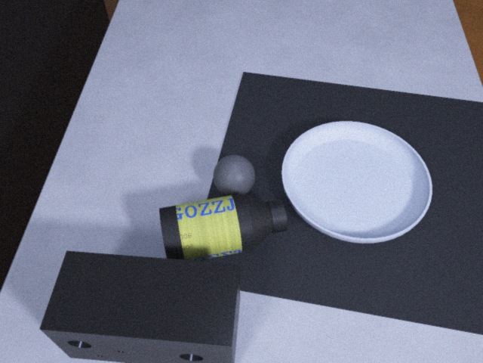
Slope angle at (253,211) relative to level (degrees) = 33 degrees
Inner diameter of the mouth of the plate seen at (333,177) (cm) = 14.6 cm
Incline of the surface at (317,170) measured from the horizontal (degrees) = 0 degrees
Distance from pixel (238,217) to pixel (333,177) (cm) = 13.6 cm
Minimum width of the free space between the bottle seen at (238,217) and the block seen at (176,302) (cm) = 1.7 cm
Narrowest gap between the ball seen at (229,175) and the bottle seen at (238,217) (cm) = 1.1 cm
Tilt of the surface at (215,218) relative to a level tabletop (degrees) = 13 degrees
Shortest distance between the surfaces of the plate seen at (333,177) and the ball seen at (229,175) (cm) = 2.8 cm
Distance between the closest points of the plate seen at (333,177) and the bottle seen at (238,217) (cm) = 1.3 cm
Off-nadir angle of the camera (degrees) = 36 degrees
